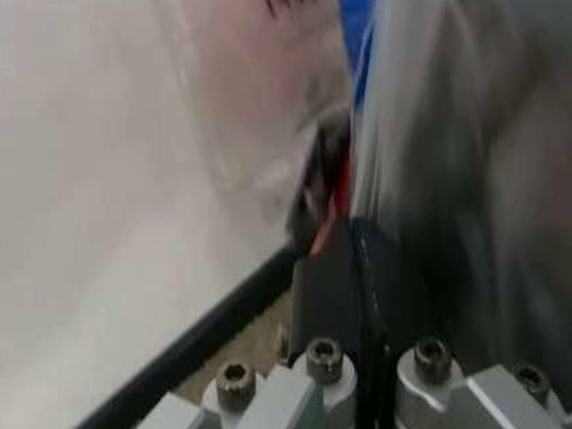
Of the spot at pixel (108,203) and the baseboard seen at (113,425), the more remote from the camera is the baseboard seen at (113,425).
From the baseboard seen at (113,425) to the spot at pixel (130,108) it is 10.6 in.
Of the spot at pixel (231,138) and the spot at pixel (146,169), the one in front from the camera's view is the spot at pixel (231,138).
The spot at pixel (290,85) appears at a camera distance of 12.0 in.
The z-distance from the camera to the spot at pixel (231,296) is 18.8 in.
